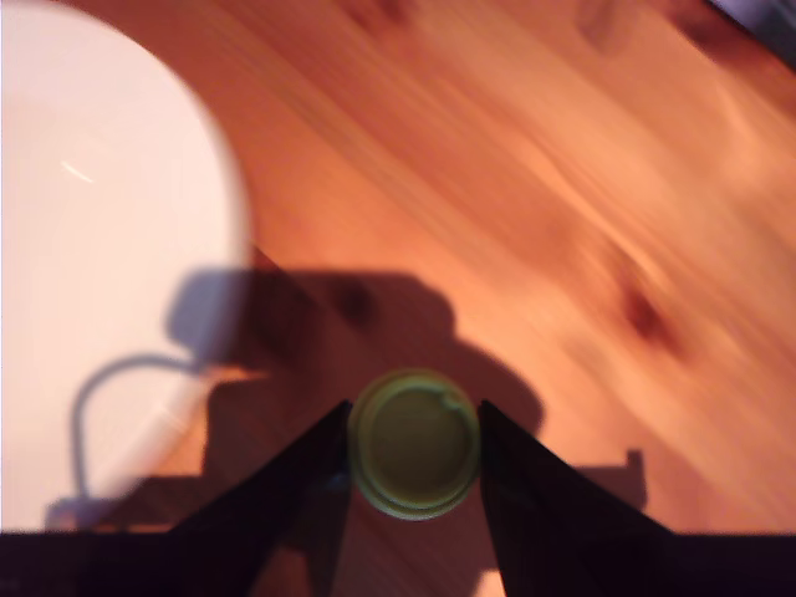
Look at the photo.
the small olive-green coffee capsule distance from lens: 0.115 m
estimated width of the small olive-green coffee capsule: 0.027 m
